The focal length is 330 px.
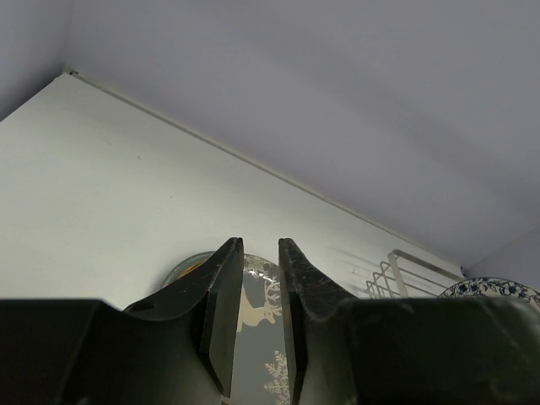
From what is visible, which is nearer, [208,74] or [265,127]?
[208,74]

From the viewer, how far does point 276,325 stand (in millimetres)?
444

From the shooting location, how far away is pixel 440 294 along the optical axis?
30.94 inches

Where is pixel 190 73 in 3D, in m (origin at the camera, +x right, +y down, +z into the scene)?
(-0.157, -0.254, 0.626)

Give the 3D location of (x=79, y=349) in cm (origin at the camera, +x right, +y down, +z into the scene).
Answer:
(-2.0, 1.5, 3.4)

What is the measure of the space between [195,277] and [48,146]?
490mm

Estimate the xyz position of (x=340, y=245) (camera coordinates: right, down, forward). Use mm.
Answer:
(146, 81, 710)

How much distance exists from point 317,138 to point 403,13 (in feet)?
0.90

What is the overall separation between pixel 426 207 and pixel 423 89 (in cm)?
32.4

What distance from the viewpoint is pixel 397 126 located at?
70.0cm

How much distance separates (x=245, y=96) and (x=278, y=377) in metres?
0.50

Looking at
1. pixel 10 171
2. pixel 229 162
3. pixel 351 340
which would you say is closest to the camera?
pixel 351 340

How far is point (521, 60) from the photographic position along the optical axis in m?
0.61

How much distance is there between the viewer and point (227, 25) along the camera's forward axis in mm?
572

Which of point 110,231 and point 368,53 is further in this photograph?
point 368,53

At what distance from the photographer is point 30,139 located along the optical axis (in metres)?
0.46

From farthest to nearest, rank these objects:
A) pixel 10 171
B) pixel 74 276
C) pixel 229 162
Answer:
pixel 229 162
pixel 10 171
pixel 74 276

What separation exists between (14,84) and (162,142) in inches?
8.94

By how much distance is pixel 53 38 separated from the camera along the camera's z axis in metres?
0.53

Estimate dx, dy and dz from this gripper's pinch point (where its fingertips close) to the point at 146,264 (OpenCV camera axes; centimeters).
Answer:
(-15.9, 5.9, 28.1)

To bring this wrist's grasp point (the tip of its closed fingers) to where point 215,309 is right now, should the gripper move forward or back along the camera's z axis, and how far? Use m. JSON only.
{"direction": "back", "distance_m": 0.062}

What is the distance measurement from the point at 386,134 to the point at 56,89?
0.64 meters

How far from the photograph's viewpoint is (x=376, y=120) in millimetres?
691

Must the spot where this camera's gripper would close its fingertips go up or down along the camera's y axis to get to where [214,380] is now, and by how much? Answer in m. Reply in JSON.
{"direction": "down", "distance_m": 0.031}

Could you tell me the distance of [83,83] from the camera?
601mm

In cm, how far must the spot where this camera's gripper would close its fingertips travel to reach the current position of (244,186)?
51.7

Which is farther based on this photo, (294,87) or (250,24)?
(294,87)
